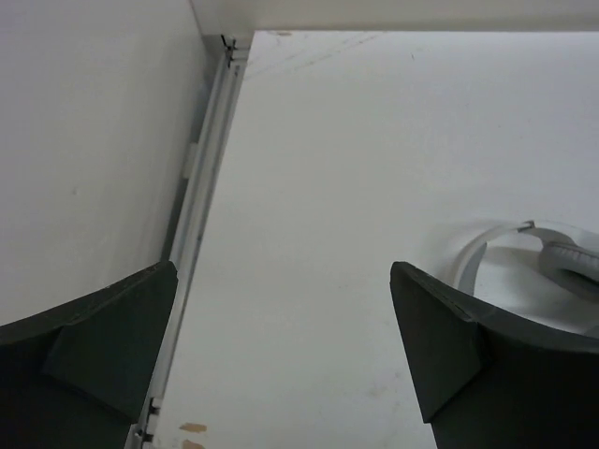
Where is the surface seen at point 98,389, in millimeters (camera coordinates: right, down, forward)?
(-51, 40, 90)

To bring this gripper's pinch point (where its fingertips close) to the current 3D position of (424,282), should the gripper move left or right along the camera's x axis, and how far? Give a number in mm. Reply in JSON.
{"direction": "right", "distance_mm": 44}

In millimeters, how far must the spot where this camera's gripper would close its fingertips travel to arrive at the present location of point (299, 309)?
326

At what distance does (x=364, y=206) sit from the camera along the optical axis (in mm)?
516

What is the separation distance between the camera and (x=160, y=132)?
577 millimetres

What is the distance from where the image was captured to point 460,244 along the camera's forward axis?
1.577ft

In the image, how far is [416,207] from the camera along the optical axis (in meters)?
0.51

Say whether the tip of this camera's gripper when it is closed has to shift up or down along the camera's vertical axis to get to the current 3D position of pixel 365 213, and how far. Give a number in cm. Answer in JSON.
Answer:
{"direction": "up", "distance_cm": 3.9}

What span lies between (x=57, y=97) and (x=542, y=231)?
1.746ft

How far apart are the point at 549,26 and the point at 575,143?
25.6 cm

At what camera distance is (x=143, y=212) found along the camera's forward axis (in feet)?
1.74

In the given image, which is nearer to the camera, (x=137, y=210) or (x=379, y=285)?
(x=379, y=285)

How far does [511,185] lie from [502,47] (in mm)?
277

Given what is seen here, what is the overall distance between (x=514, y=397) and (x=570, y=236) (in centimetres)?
41.1

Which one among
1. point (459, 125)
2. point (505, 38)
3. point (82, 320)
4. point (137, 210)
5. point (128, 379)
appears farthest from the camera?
point (505, 38)

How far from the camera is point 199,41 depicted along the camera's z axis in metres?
0.72

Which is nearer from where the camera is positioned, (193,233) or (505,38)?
(193,233)

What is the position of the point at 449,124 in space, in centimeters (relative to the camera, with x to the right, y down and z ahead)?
(22.7, -16.1, 56.0)

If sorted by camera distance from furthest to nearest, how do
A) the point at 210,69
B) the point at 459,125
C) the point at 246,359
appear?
the point at 210,69 → the point at 459,125 → the point at 246,359

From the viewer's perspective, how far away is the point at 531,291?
0.45m

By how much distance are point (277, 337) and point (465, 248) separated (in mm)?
253

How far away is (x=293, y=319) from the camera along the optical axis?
460 millimetres

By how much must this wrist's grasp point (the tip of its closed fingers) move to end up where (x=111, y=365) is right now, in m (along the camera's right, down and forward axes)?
(-0.045, 0.020, -0.053)

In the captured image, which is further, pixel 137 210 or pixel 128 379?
pixel 137 210

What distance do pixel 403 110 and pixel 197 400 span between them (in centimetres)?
50.7

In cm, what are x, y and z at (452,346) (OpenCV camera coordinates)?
(3.7, 2.9, 9.0)

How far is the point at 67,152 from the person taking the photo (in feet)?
1.24
